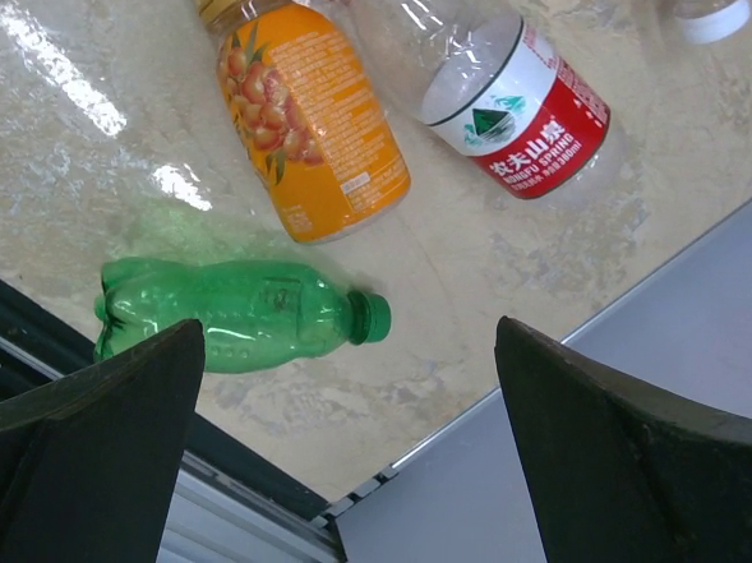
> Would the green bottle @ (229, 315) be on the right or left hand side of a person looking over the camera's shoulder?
left
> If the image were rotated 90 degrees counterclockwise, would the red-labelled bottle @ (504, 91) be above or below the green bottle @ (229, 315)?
above
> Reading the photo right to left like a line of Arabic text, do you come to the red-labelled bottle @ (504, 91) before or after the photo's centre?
before
